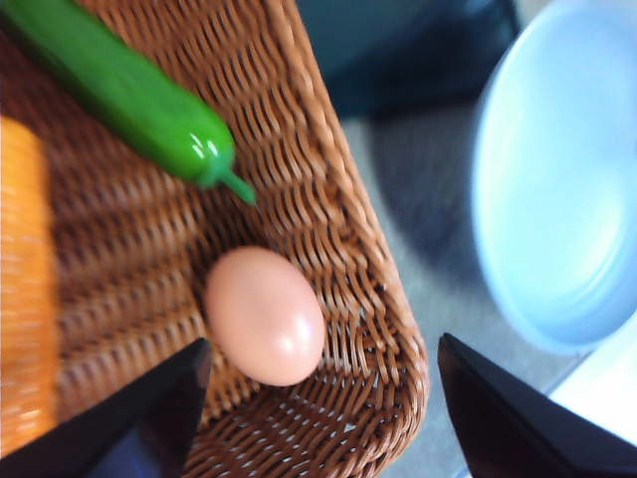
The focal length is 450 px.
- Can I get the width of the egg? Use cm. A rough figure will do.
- Approximately 6 centimeters.
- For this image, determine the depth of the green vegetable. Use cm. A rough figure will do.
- It's 17 centimeters away.
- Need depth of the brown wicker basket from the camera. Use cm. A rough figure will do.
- Looks like 19 centimeters.
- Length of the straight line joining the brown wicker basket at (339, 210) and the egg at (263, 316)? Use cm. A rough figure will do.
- roughly 5 centimeters
